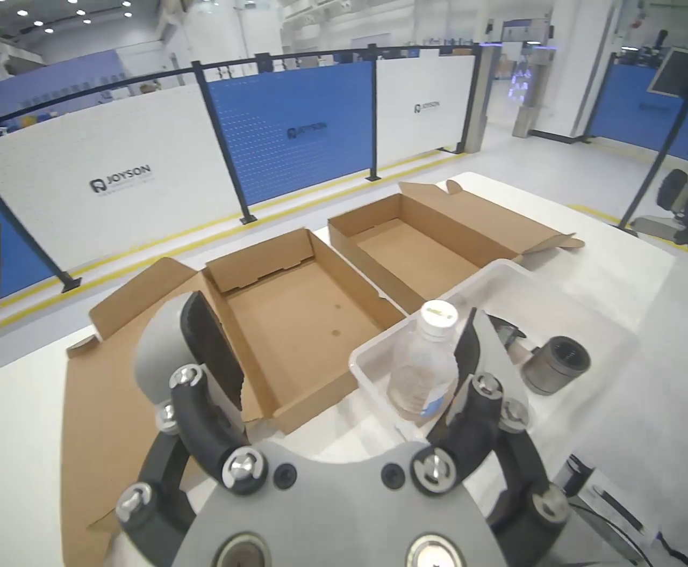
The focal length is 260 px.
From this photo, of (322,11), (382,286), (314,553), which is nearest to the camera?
(314,553)

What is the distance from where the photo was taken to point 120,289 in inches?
16.23

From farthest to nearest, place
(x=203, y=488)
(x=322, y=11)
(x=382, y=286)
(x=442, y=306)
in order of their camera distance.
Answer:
1. (x=322, y=11)
2. (x=382, y=286)
3. (x=203, y=488)
4. (x=442, y=306)

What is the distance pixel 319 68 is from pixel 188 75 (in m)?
0.995

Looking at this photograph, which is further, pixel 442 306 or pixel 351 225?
pixel 351 225

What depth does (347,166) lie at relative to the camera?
271.4 centimetres

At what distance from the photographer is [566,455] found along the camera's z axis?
0.209 meters

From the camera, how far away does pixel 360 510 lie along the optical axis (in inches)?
2.07

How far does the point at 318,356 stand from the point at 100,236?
7.955ft

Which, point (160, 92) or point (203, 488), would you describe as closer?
point (203, 488)

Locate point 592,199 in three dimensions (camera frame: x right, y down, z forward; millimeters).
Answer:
(2345, -884, 2221)

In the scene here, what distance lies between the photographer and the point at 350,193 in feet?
8.690

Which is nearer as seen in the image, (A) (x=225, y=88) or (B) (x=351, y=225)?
(B) (x=351, y=225)

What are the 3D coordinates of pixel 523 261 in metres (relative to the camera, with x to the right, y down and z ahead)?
(0.385, -0.070, 0.525)

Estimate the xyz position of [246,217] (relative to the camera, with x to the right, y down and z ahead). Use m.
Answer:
(-0.861, -0.722, 2.384)

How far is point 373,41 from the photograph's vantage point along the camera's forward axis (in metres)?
2.846

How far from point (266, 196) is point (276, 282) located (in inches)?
87.26

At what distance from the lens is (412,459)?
6.0 centimetres

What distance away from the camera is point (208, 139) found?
1.925 metres

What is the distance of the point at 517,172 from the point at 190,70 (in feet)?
10.321

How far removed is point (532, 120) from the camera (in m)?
3.482

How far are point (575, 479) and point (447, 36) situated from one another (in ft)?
15.178

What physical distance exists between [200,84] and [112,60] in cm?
61.9
